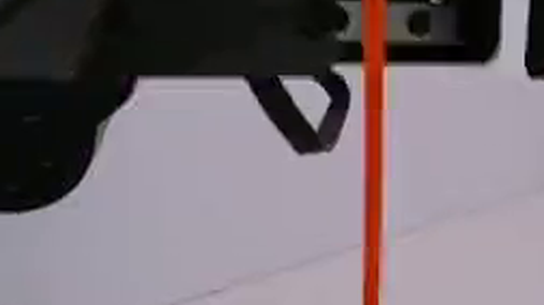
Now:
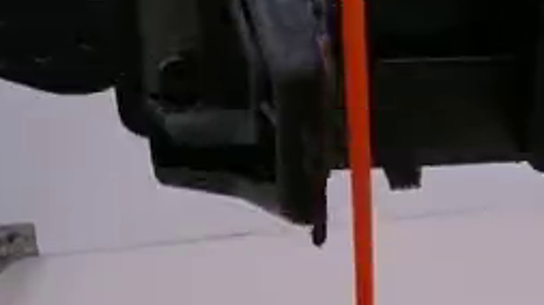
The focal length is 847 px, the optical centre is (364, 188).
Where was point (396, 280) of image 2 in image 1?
[388, 304]
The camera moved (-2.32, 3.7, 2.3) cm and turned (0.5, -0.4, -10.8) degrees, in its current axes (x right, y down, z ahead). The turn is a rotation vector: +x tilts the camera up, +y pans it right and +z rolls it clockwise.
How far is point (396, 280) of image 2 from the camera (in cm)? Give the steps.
In image 1: (388, 304)
Lens distortion: small
With the camera's turn undone = (388, 304) rotated by (-0.5, 0.4, 10.8) degrees = (371, 315)
Shift in y = 315 − 280 = 35 px
Pixels from centre = 315 − 188 = 127 px
Depth = (focal length × move down − pixels from centre × move ahead) ÷ shift = (847 × 3.7 − 127 × 2.3) ÷ 35 = (3133.9 − 292.1) ÷ 35 = 2841.8 ÷ 35 = 81.2 cm
